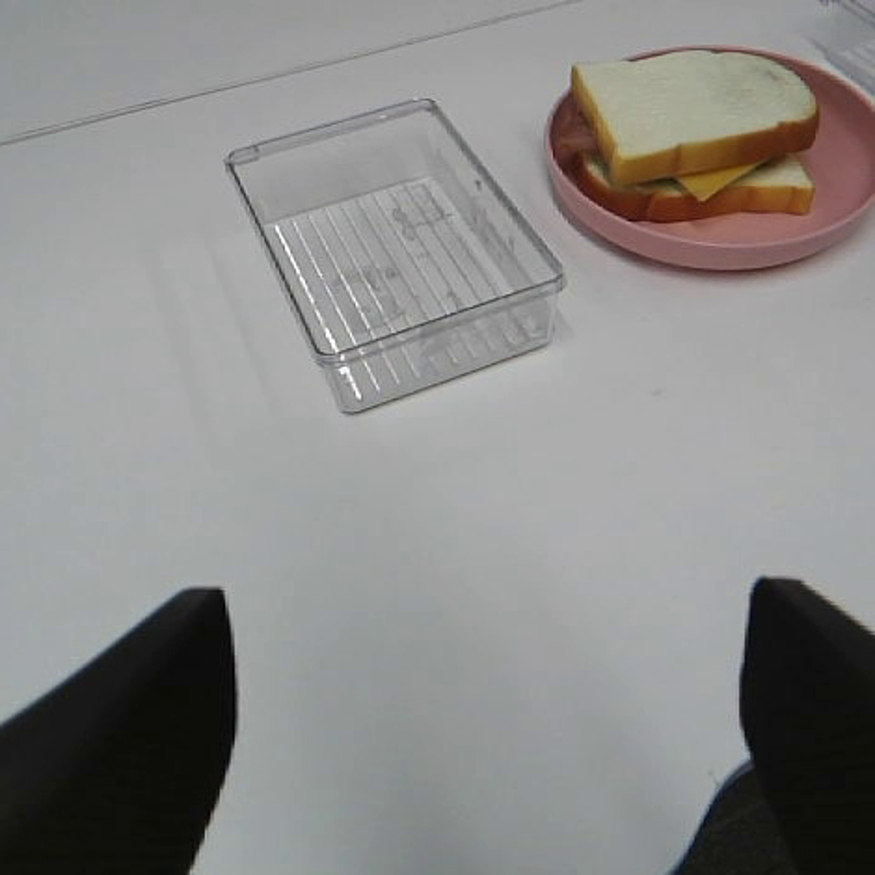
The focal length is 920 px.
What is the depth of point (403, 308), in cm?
52.2
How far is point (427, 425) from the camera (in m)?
0.47
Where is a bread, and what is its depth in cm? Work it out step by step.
Pixel: (687, 110)
Opposite edges: (591, 125), (815, 97)
Apparent span = √((815 − 591)² + (125 − 97)²) = 226 px
True span ≈ 13.5 cm
Distance from the camera = focal length × true span / apparent span = 920 × 13.5 / 226 = 55.0 cm
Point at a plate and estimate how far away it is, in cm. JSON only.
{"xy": [849, 159], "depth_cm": 57.4}
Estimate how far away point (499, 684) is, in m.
0.37
